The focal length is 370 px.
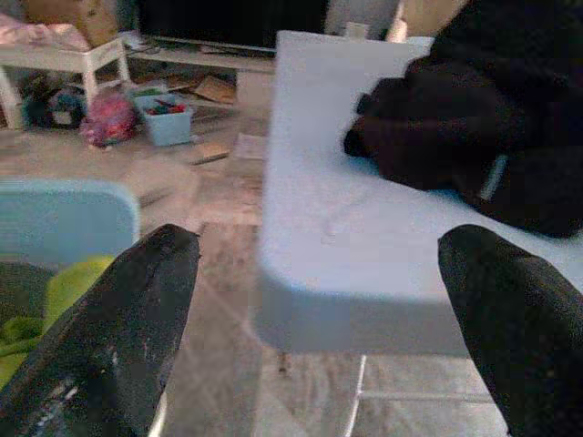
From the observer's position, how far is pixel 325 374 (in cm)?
93.2

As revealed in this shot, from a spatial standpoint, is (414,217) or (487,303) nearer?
(487,303)

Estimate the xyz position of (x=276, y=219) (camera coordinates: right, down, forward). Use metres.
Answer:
(-0.010, 0.003, 0.191)

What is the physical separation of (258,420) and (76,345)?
2.917ft

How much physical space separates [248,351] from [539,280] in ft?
3.189

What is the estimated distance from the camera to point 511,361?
0.232ft

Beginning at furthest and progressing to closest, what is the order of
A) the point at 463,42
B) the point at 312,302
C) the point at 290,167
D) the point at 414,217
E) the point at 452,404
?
1. the point at 452,404
2. the point at 463,42
3. the point at 290,167
4. the point at 414,217
5. the point at 312,302

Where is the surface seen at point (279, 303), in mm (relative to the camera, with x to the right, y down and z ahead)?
(-8, 42, 174)

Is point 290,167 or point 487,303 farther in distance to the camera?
point 290,167

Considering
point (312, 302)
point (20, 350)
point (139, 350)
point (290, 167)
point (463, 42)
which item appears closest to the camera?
point (139, 350)

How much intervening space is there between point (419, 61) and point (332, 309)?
374 mm

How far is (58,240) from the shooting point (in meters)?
0.405

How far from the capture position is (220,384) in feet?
2.890

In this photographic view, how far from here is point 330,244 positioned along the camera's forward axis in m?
0.179

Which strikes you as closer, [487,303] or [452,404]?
[487,303]

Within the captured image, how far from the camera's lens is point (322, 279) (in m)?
0.162

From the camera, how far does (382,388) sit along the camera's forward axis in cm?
91.7

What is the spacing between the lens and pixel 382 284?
0.163 m

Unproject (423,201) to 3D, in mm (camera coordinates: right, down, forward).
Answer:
(78, -8, 223)

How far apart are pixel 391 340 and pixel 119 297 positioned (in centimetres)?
14.6

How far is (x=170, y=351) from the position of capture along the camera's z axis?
7.9 centimetres

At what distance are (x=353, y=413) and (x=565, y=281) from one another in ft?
2.517

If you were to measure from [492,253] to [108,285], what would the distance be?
0.078m
